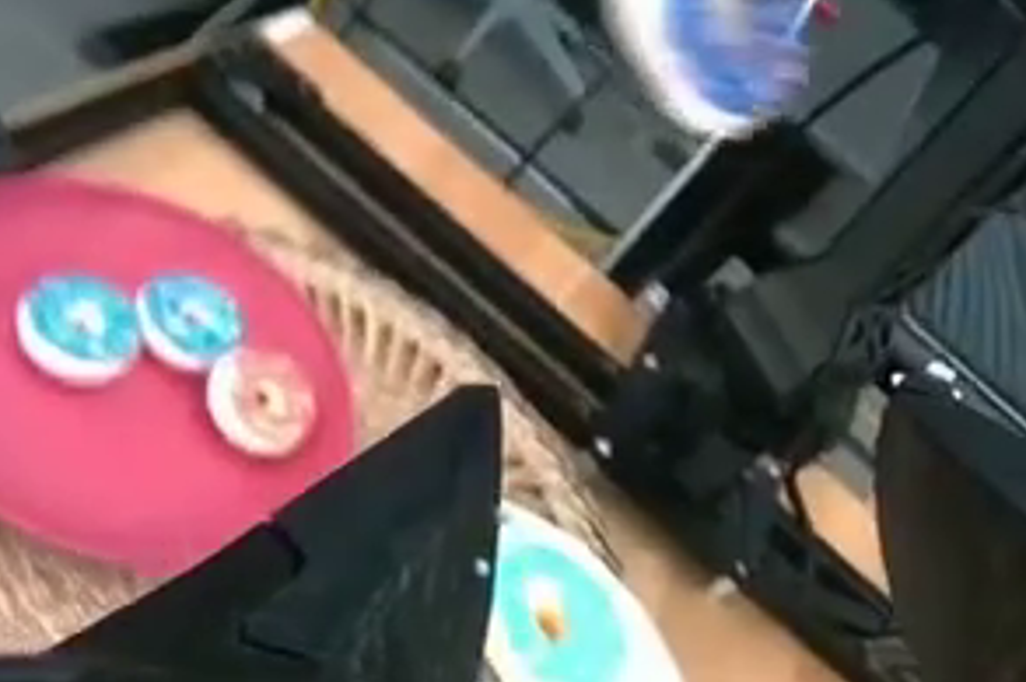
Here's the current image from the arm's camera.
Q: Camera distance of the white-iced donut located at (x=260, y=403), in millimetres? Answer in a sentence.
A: Along the camera's viewing axis, the white-iced donut located at (x=260, y=403) is 496 mm out.
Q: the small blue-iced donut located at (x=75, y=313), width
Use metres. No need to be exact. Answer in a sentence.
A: A gripper closing on the small blue-iced donut located at (x=75, y=313) needs an opening of about 0.05 m.
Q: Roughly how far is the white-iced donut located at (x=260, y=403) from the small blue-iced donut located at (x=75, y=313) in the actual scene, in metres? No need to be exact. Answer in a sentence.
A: As the crow flies, the white-iced donut located at (x=260, y=403) to the small blue-iced donut located at (x=75, y=313) is 0.09 m.
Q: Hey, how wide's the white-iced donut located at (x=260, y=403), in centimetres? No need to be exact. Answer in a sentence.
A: A gripper closing on the white-iced donut located at (x=260, y=403) needs an opening of about 5 cm.
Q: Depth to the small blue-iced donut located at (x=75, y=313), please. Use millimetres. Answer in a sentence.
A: The small blue-iced donut located at (x=75, y=313) lies at roughly 462 mm from the camera.
